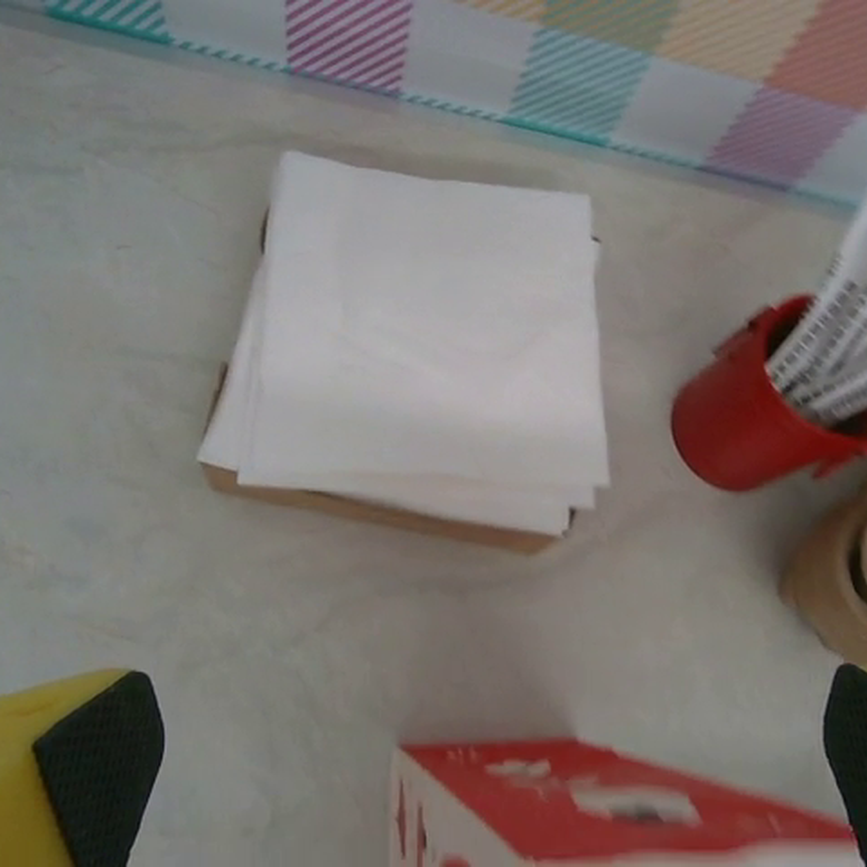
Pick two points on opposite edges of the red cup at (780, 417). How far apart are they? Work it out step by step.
Real size ≈ 10.2 cm
Edges: (719, 348), (829, 472)
Size in pixels = sqrt((829 - 719)^2 + (472 - 348)^2) = 166 px
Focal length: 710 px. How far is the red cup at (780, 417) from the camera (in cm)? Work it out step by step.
Distance from the camera = focal length * real size / size in pixels = 710 * 10.2 / 166 = 43.6 cm
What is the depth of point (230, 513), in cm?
42.1
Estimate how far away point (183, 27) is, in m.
0.521
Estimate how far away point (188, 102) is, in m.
0.504
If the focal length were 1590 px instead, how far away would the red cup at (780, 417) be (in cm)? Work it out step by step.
Distance from the camera = focal length * real size / size in pixels = 1590 * 10.2 / 166 = 97.7 cm
